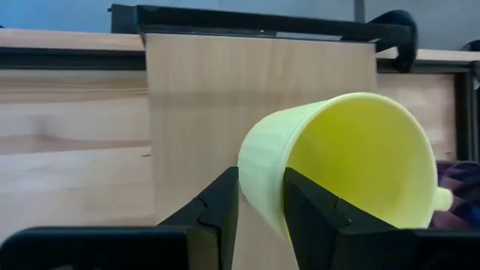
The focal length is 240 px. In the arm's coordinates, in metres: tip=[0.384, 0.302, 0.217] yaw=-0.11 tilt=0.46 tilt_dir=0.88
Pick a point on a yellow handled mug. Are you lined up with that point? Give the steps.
Yellow handled mug: at (349, 139)
Spot straight below the gripper: (264, 179)
Error right in the picture ≈ 0.064 m
Error up in the picture ≈ 0.019 m
Picture right, in the arm's axes = (cos(yaw), sin(yaw)) = (cos(-0.11), sin(-0.11)) = (0.994, -0.110)
Picture up, in the arm's axes = (-sin(yaw), cos(yaw)) = (0.110, 0.994)
Move = error right × picture right + error up × picture up = 0.064 × (0.994, -0.110) + 0.019 × (0.110, 0.994) = (0.066, 0.012) m
New position = tip + move = (0.384, 0.302) + (0.066, 0.012) = (0.450, 0.314) m
Length of the move = √(0.066² + 0.012²) = 0.067 m
Lined up (within 0.02 m)? 0.067 ≥ 0.02, so no
